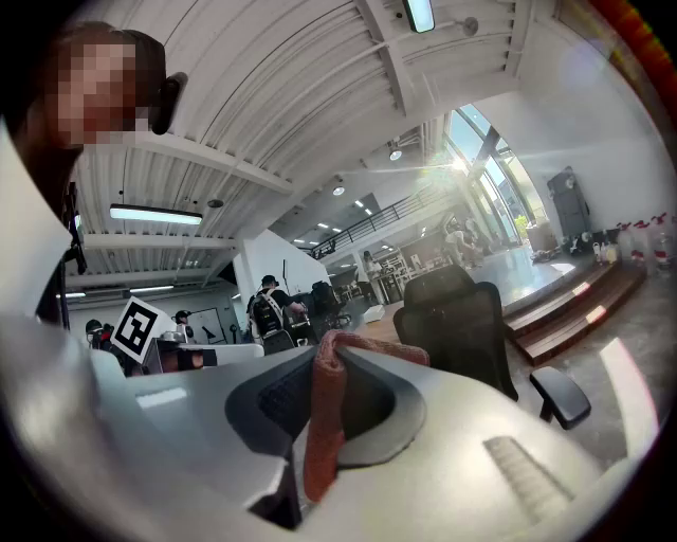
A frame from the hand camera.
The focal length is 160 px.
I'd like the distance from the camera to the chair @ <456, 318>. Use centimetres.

approximately 63 centimetres

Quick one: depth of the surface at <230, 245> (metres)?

approximately 3.20 metres

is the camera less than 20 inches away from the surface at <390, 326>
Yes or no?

no

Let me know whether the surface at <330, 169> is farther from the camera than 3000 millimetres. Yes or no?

no

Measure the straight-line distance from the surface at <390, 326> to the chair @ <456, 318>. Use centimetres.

approximately 50 centimetres

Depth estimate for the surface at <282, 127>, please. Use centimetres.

approximately 144 centimetres

